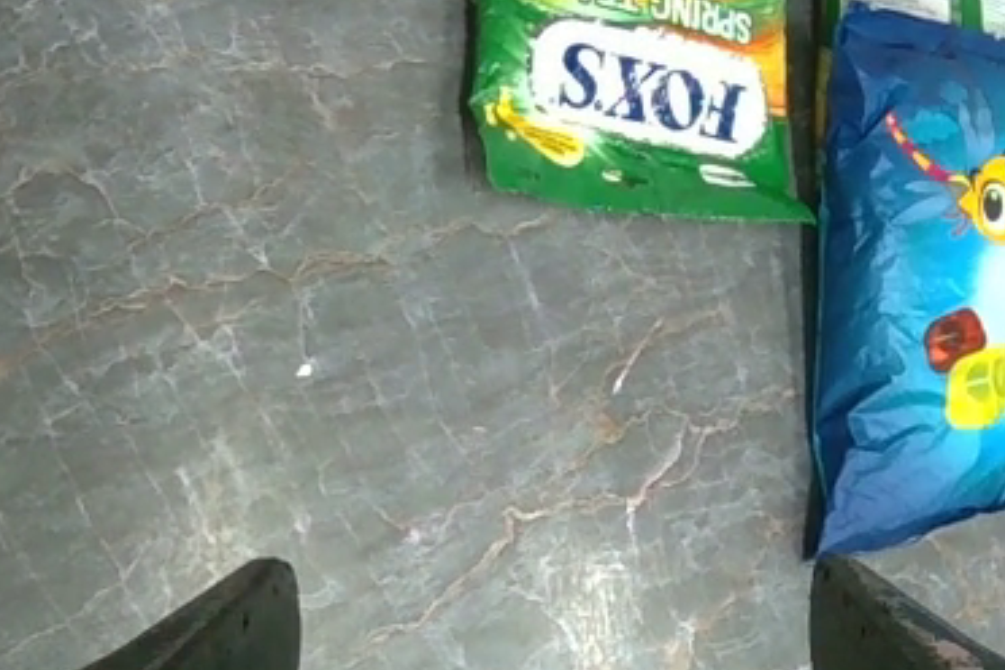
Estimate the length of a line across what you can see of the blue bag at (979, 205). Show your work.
True span ≈ 18.6 cm
Edge pixels: (979, 33), (979, 511)
Apparent span = 511 - 33 = 478 px
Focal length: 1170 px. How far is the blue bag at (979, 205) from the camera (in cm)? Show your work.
Depth = focal length · true span / apparent span = 1170 · 18.6 / 478 = 45.5 cm
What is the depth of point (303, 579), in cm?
32.7
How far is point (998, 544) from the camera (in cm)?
50.7
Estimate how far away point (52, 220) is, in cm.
29.3
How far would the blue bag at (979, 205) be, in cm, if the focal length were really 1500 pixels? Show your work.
Depth = focal length · true span / apparent span = 1500 · 18.6 / 478 = 58.4 cm
